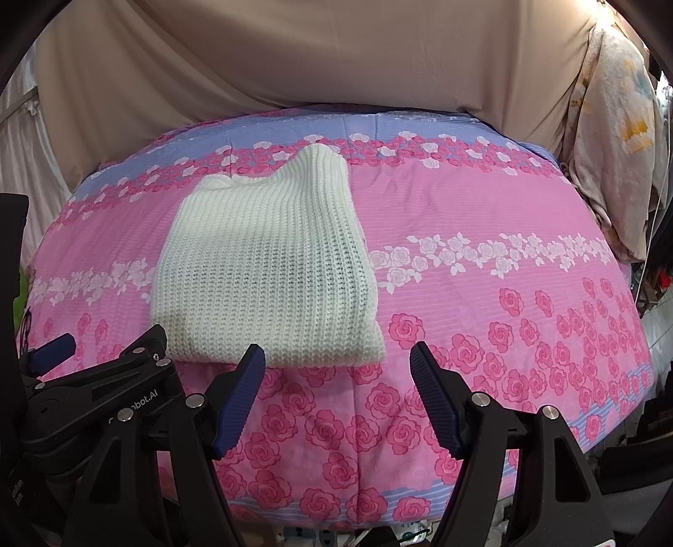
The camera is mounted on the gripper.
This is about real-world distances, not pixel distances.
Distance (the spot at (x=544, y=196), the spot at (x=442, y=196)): 26.4cm
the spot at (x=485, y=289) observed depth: 27.2cm
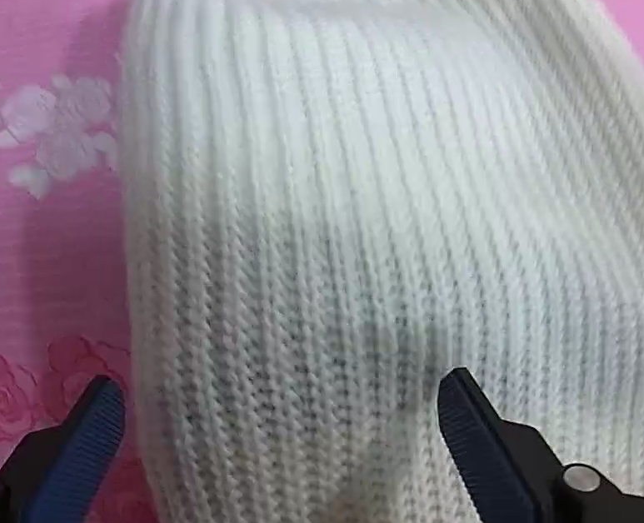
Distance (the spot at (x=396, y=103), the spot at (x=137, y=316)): 9.9cm
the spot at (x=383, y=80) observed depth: 15.5cm
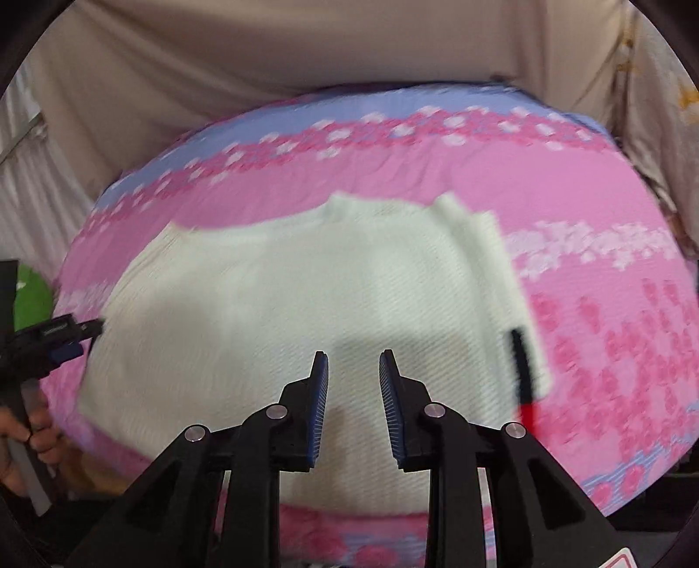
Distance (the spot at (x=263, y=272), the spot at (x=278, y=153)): 26.9cm
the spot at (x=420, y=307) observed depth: 21.1cm
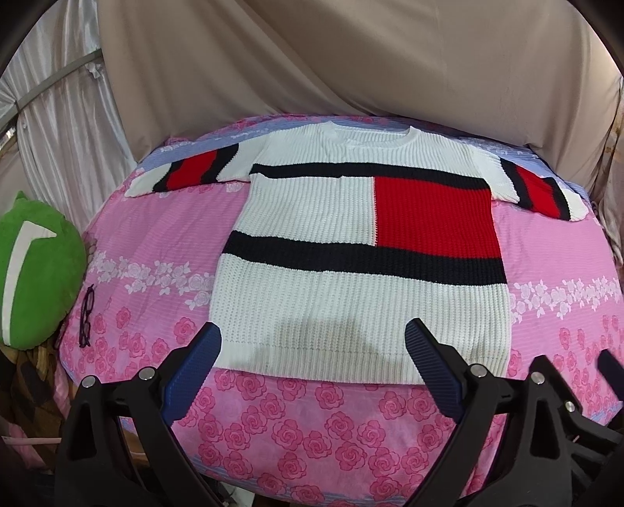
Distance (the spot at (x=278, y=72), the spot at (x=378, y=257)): 55.0cm
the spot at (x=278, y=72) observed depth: 50.2cm
